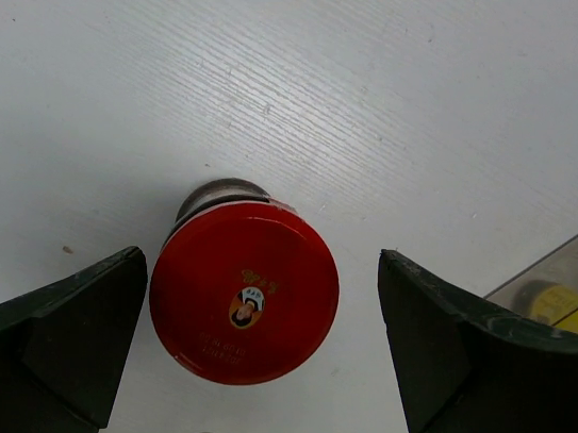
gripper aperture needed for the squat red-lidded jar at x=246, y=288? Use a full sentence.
A grasp on the squat red-lidded jar at x=246, y=288 requires a jaw opening of about 6.4 cm.
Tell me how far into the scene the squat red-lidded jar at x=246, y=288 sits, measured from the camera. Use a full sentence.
Relative to the camera, the squat red-lidded jar at x=246, y=288 sits at a depth of 14.2 cm.
